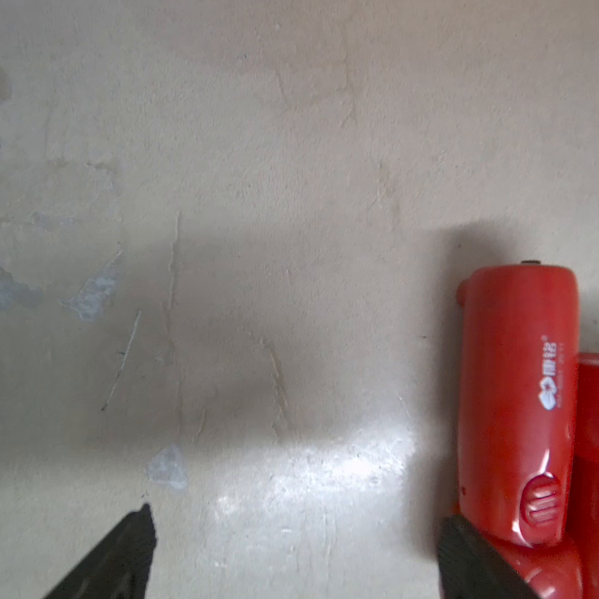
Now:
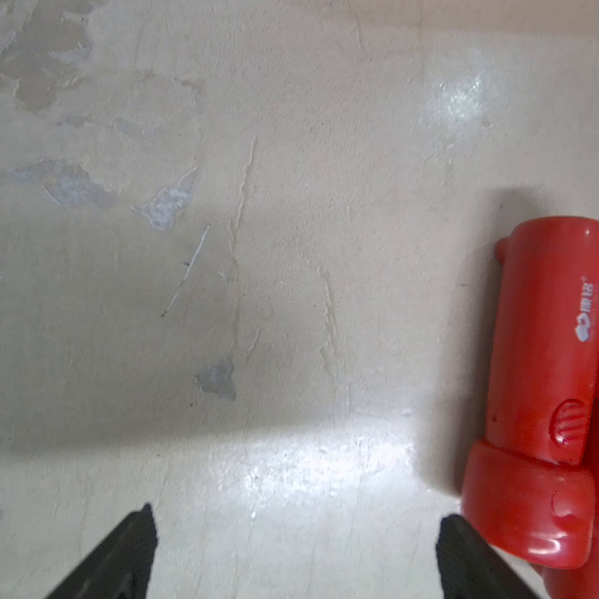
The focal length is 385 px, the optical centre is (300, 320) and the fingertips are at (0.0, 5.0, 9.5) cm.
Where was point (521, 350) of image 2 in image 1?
[484, 418]
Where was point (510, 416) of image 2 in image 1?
[478, 492]
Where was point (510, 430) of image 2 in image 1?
[479, 507]
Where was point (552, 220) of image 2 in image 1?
[509, 269]
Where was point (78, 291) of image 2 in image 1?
[15, 395]
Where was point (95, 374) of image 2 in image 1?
[42, 476]
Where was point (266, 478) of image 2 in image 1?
[229, 562]
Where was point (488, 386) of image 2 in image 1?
[458, 450]
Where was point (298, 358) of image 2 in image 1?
[249, 436]
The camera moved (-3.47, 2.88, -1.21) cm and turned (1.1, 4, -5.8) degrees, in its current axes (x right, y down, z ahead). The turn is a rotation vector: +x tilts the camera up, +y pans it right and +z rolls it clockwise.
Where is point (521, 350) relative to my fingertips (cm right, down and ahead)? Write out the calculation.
Match in image 1: (484, 418)
Lens distortion: small
Corrected for the turn = (484, 418) rotated by (-1.1, -4, 5.8) degrees = (442, 439)
Disparity in y = 439 - 350 = 89 px
Pixels from centre = 439 - 320 = 119 px
Depth = (focal length · move down - pixels from centre · move ahead) / disparity = (385 · 2.88 - 119 · (-1.21)) / 89 = (1108.8 - (-143.99)) / 89 = 1252.79 / 89 = 14.1 cm
Right of the camera = (x - centre x) · depth / focal length = (521 - 300) · 14.1 / 385 = 8.1 cm
Down from the camera = (y - centre y) · depth / focal length = (350 - 320) · 14.1 / 385 = 1.1 cm
Offset = (right, down, depth) - fingertips = (8.1, 1.1, 14.1) - (0.0, 5.0, 9.5) = (8.1, -3.9, 4.6) cm
Would closing now pinch that exact spot? no
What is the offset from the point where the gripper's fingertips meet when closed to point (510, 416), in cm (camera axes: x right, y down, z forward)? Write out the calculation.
Match in image 1: (478, 492)
Lens distortion: small
Corrected for the turn = (478, 492) rotated by (-1.1, -4, 5.8) degrees = (430, 512)
Disparity in y = 512 - 416 = 96 px
Pixels from centre = 512 - 320 = 192 px
Depth = (focal length · move down - pixels from centre · move ahead) / disparity = (385 · 2.88 - 192 · (-1.21)) / 96 = (1108.8 - (-232.32)) / 96 = 1341.12 / 96 = 14.0 cm
Right of the camera ≈ 7.7 cm
Down from the camera ≈ 3.3 cm
Offset = (right, down, depth) - fingertips = (7.7, 3.3, 14.0) - (0.0, 5.0, 9.5) = (7.7, -1.7, 4.5) cm
Would closing now pinch that exact spot? no
